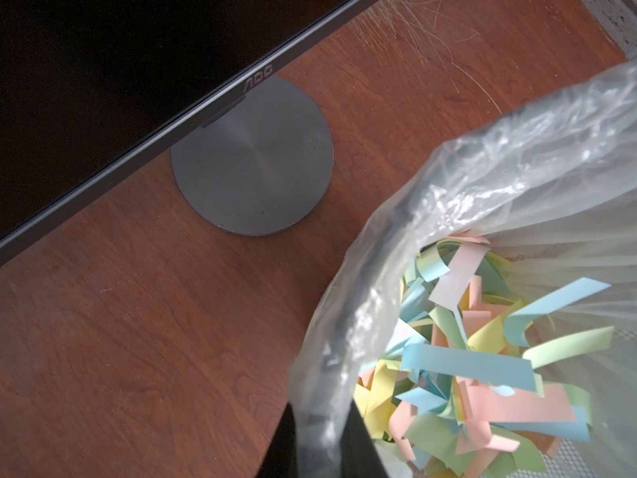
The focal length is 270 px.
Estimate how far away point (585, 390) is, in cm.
17.3
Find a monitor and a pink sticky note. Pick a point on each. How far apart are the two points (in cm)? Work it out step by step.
Monitor: at (80, 85), depth ≈ 11.9 cm
Pink sticky note: at (449, 291), depth ≈ 20.1 cm
Difference in the image plane ≈ 22.6 cm
Depth difference = 20.1 − 11.9 = 8.2 cm
Total distance = √(difference in the image plane² + depth difference²) = √(22.6² + 8.2²) = 24.0 cm
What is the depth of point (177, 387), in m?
0.294
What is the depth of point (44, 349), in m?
0.283
